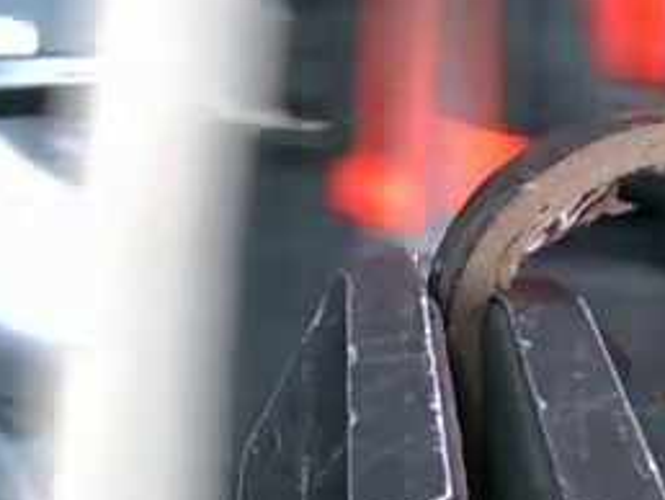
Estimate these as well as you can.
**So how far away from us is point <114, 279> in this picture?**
21.5 cm

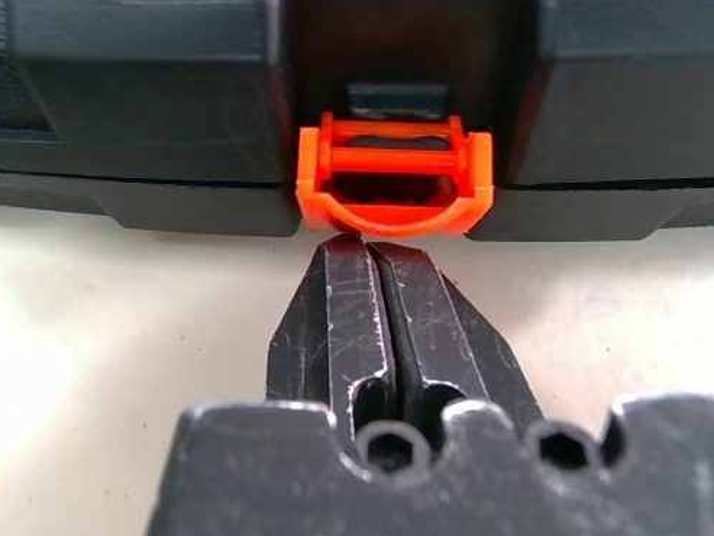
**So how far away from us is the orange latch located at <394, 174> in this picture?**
8.4 cm

